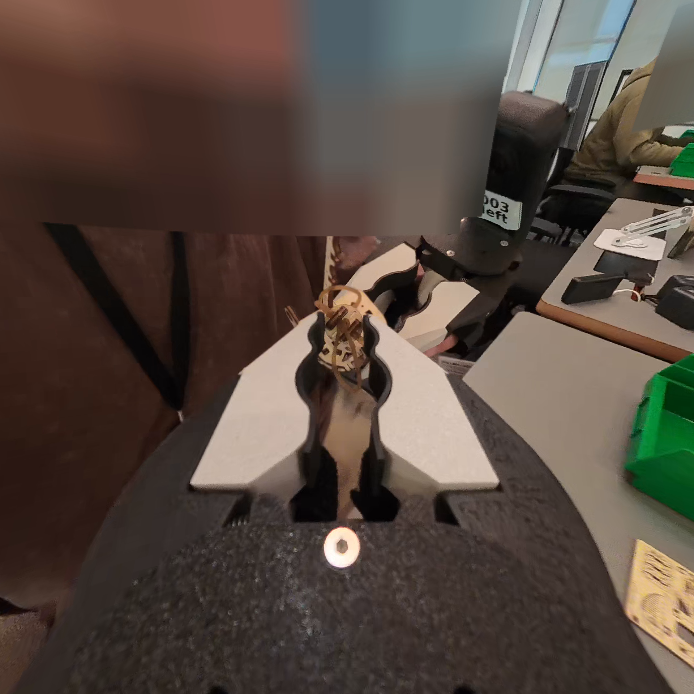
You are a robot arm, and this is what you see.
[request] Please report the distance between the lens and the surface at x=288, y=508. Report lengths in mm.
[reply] 334 mm.
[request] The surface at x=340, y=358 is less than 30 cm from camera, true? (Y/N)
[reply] Y.
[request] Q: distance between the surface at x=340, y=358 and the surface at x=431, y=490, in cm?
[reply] 9.8 cm.
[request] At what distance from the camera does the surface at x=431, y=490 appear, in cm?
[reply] 6.3 cm.
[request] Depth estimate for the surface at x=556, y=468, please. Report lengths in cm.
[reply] 39.8 cm.
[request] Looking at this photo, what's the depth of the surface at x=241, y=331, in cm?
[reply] 33.0 cm.
